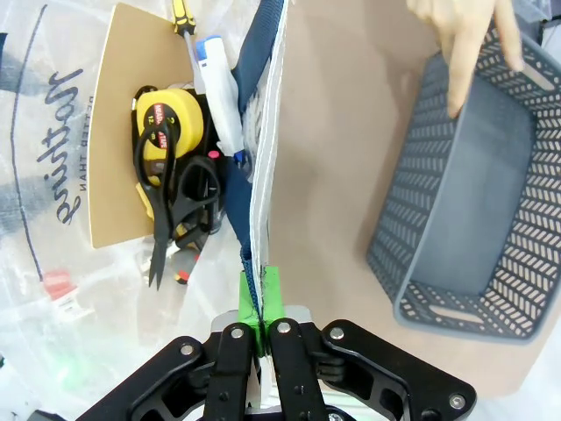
estimated depth of the point at [391, 374] - 0.08 metres
measured depth of the point at [152, 343] - 0.37 metres
the point at [192, 360]–the point at [391, 374] distance - 0.06 metres
the point at [259, 235] vs the point at [353, 229] nearer - the point at [259, 235]
the point at [192, 360] z distance from camera - 0.09 metres
